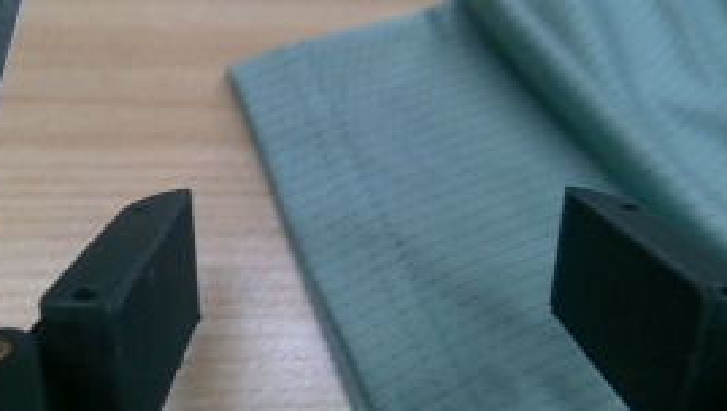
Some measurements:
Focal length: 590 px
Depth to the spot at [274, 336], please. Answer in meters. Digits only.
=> 0.113
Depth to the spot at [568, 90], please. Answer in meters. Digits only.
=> 0.138
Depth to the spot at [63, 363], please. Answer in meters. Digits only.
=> 0.062
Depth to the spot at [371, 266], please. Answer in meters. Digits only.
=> 0.121
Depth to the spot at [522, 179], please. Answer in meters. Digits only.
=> 0.132
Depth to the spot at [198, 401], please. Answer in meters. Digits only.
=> 0.107
